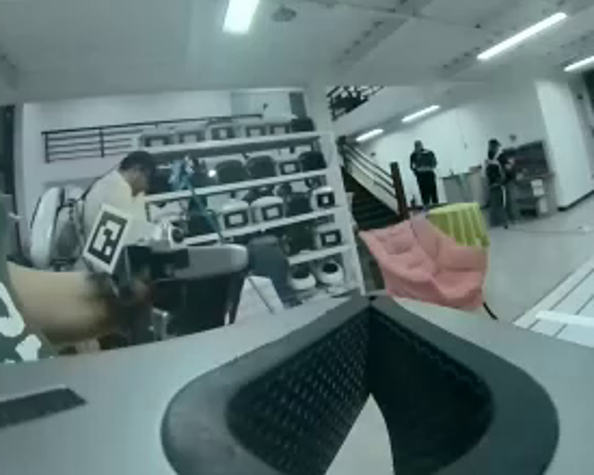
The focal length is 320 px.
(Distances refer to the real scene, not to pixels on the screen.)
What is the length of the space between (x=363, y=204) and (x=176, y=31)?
420.9 centimetres

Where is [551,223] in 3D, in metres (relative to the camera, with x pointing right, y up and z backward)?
(3.724, -0.017, -3.987)

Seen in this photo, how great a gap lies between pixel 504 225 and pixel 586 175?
1.983m

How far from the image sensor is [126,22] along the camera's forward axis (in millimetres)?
2480

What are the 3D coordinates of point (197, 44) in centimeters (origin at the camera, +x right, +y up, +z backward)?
(-100.0, 168.5, -267.9)

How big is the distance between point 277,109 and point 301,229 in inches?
140.85

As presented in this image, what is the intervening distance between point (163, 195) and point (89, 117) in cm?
523.6

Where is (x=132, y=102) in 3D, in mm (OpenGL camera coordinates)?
(-3749, 2711, -6733)

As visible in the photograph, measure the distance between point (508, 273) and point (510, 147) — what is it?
8.917 ft

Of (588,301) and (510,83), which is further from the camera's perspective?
(510,83)

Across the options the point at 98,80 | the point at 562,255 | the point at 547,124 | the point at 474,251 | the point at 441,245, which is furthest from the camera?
the point at 547,124

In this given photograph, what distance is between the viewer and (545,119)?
3.960 metres

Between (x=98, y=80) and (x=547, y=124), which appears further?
(x=547, y=124)

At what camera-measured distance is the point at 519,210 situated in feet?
15.778

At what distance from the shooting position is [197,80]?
355.6 cm

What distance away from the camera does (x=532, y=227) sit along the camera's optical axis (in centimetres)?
411.7

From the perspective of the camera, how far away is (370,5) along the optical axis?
2558 millimetres

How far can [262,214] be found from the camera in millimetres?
3361

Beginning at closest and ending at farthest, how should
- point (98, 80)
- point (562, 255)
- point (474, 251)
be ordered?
point (474, 251) < point (562, 255) < point (98, 80)

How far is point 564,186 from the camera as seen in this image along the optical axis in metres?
4.194

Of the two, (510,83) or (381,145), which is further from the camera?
(381,145)

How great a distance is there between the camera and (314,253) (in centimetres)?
365.4

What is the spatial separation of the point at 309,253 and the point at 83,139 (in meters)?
6.418
